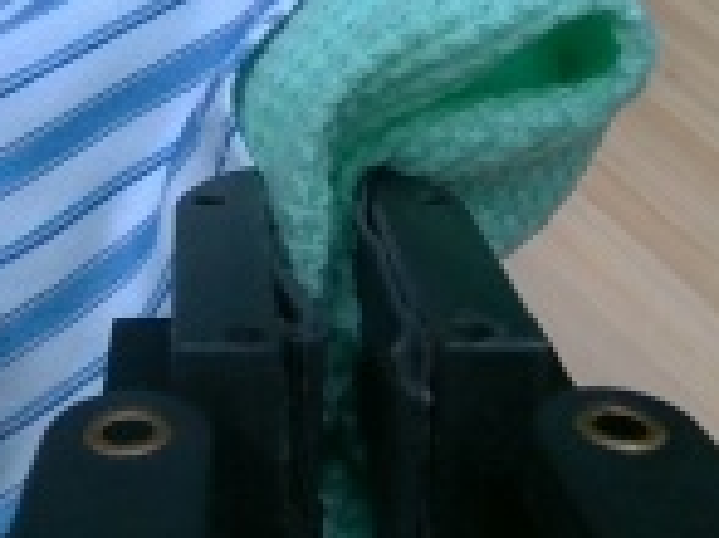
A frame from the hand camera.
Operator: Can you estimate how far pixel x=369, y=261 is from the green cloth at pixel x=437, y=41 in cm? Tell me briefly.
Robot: Around 2.1 centimetres, point to point.
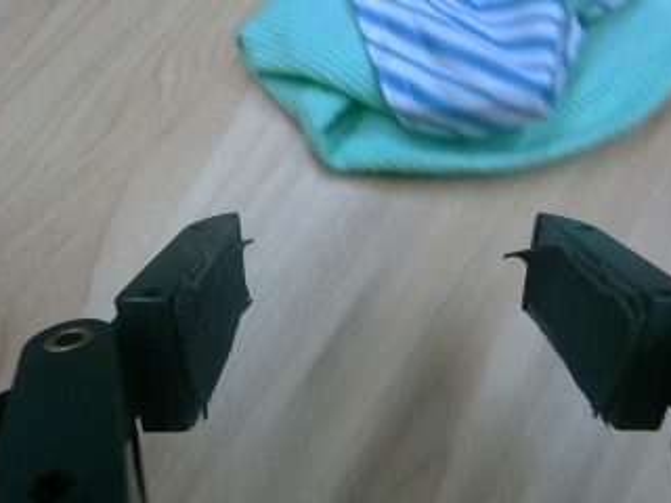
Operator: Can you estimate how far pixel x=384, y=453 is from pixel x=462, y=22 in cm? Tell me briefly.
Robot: Around 13.6 centimetres, point to point.
